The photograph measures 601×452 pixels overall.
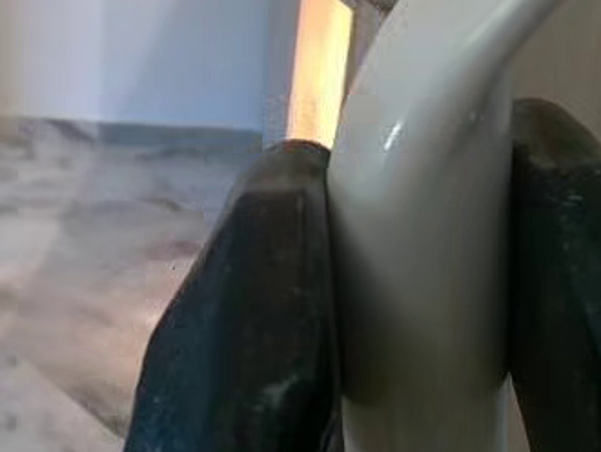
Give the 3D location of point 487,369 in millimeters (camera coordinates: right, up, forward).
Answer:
(20, -15, 80)

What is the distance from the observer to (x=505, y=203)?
0.241 ft

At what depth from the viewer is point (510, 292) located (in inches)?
3.03

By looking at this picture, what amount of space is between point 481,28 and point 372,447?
4.8 cm

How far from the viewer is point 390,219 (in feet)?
0.23

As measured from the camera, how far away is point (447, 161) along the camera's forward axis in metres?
0.07

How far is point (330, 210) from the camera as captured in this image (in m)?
0.07

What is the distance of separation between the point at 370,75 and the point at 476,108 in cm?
1.3

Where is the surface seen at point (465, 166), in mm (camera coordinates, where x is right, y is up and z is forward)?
(16, 6, 70)

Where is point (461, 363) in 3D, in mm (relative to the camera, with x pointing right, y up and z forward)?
(17, -14, 78)

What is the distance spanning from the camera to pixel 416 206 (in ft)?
0.23

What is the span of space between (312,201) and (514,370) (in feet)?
0.09

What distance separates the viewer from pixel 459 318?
7.5 cm

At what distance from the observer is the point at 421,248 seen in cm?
7.2

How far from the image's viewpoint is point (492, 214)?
0.238 ft
